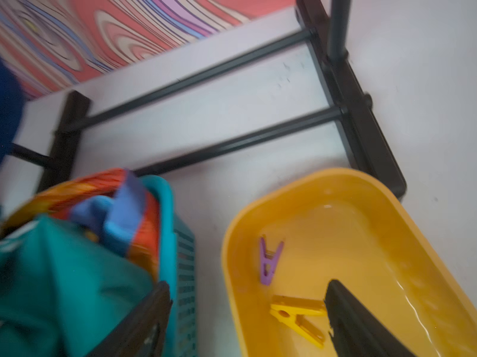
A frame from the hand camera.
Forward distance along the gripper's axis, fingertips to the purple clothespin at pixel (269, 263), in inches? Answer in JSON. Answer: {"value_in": 4}
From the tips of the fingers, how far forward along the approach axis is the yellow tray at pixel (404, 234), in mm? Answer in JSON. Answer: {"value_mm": 75}
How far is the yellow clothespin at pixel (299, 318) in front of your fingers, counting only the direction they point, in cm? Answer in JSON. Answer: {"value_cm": 7}
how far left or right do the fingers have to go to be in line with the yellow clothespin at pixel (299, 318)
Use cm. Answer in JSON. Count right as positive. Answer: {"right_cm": 5}
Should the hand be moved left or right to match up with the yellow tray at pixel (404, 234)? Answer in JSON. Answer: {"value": "right"}
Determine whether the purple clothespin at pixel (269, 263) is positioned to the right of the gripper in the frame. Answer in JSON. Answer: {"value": true}
